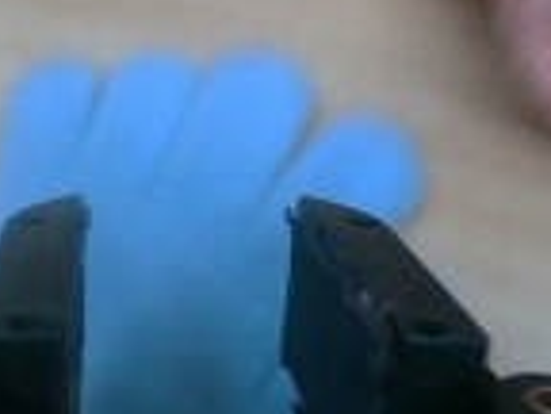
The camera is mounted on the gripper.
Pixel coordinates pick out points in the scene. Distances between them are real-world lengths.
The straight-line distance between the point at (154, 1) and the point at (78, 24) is 0.7 inches.
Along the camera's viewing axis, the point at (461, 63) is 6.6 inches out.
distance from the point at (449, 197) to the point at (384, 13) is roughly 1.7 inches
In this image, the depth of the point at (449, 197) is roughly 6.0 inches.
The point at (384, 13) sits 6.8 inches from the camera.
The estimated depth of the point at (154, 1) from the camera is 6.8 inches.
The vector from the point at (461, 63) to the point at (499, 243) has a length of 1.5 inches.
